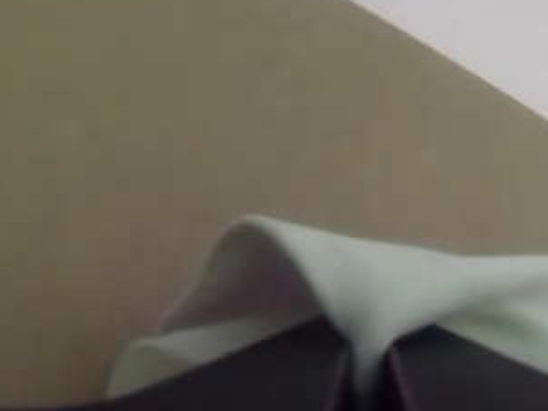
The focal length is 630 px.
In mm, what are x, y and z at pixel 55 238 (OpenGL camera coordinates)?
(-54, -9, -148)

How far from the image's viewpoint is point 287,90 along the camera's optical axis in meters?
0.186

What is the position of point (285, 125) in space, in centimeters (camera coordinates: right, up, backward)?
(0.3, 2.3, -18.3)

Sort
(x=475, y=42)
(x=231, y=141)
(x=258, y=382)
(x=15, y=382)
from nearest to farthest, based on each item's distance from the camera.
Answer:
1. (x=258, y=382)
2. (x=15, y=382)
3. (x=231, y=141)
4. (x=475, y=42)

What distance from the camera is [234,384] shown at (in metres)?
0.068

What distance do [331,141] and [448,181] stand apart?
4.4 cm

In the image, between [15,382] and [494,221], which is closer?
[15,382]

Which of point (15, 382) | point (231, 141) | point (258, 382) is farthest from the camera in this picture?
point (231, 141)

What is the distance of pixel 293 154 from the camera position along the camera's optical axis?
0.181 metres

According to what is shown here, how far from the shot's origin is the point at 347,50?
20.0 cm

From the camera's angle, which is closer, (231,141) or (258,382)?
(258,382)

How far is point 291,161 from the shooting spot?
180 mm

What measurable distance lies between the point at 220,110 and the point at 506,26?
23.6cm

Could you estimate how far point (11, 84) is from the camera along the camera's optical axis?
6.02 inches

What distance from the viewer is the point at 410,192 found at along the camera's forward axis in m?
0.194

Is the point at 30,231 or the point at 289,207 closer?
the point at 30,231

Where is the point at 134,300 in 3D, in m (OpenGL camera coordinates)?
(-0.035, -0.023, -0.151)

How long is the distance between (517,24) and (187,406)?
1.110ft

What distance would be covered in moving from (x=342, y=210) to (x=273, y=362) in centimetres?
10.9

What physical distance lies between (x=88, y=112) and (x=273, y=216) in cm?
5.7

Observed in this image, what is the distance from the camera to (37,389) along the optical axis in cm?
13.6

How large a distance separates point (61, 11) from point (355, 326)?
0.123m

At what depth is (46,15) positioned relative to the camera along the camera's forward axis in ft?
0.529
